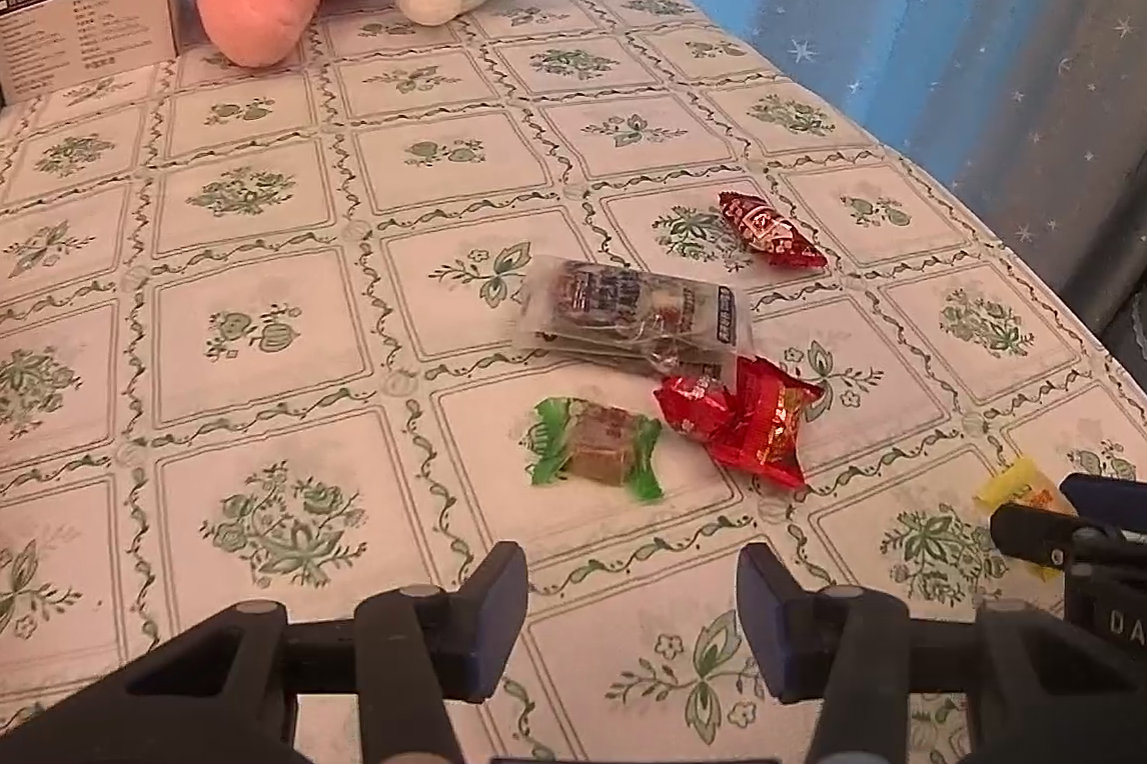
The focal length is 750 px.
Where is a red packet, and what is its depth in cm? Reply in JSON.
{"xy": [746, 428], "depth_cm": 24.5}
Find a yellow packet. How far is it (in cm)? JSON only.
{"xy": [1018, 483], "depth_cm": 25.4}
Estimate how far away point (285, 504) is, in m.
0.21
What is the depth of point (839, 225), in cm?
35.8
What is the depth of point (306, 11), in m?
0.40
